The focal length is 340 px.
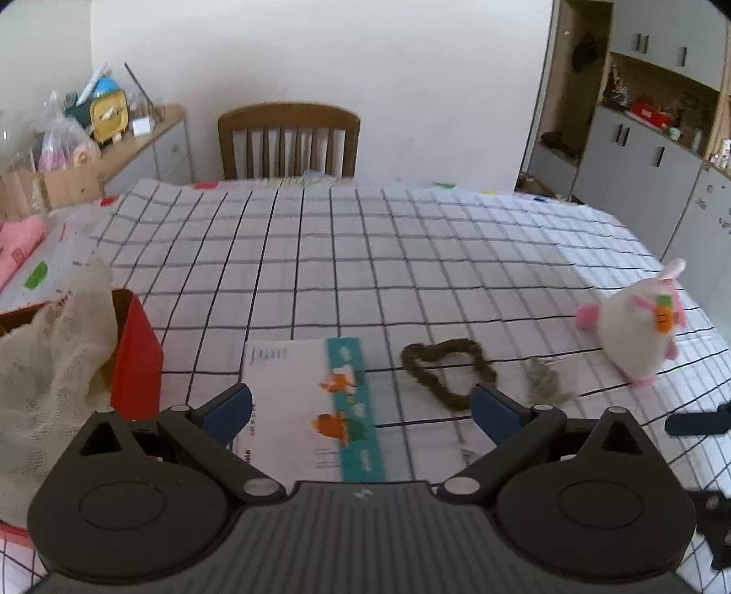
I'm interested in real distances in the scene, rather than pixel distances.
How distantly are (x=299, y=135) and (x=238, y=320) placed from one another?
0.886 m

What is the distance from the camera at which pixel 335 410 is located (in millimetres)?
201

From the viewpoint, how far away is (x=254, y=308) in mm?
293

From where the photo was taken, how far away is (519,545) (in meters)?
0.040

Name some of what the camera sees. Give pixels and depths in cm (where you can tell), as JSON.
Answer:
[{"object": "red box", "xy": [137, 361], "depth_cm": 18.8}, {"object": "scrunchie", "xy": [447, 373], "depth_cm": 25.6}, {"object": "cream gauze cloth", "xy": [55, 347]}, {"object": "wooden chair", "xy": [289, 116], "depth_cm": 90.5}, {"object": "bunny", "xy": [634, 329], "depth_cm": 22.5}]

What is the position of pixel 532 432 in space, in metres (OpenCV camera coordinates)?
(0.045, 0.034, 0.079)

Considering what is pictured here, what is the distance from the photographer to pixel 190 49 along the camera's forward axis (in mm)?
747

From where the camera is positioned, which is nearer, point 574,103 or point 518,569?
point 518,569

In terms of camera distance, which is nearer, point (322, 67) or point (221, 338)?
point (221, 338)

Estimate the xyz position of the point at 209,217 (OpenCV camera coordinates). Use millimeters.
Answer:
(-197, -112, 403)

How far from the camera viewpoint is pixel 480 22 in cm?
81.9

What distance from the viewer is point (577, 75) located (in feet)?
6.584

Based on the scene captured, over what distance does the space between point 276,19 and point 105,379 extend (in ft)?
3.593

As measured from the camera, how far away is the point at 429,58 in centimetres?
90.9

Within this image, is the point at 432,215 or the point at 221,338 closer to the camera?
the point at 221,338

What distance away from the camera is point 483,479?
0.059 m

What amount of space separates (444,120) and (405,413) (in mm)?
1149

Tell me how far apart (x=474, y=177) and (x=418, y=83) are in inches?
17.64
